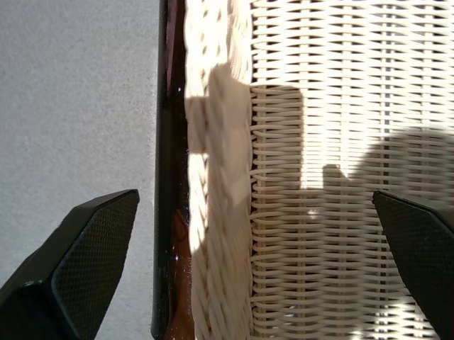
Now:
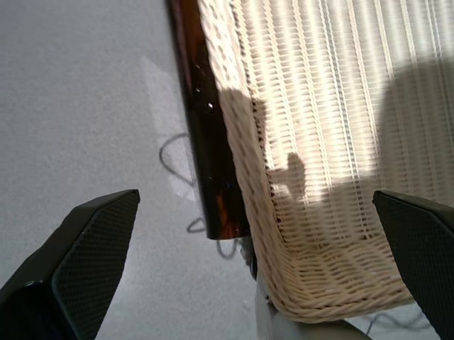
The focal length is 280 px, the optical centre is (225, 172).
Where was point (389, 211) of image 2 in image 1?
on the gripper
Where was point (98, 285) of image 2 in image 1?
on the gripper
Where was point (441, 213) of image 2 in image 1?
on the gripper
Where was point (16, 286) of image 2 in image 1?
on the gripper
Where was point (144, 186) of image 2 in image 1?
hidden
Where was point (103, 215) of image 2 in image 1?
on the gripper
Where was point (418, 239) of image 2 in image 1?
on the gripper
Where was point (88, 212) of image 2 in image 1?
on the gripper
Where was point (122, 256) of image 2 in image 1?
on the gripper
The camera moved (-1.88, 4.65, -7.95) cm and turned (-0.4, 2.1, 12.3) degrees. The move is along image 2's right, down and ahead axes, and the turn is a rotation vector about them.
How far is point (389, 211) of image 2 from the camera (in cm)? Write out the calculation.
In image 1: it moves with the camera, so can't triangulate
Depth: about 9.7 cm
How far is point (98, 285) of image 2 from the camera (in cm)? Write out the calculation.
In image 1: it moves with the camera, so can't triangulate
Depth: about 8.2 cm
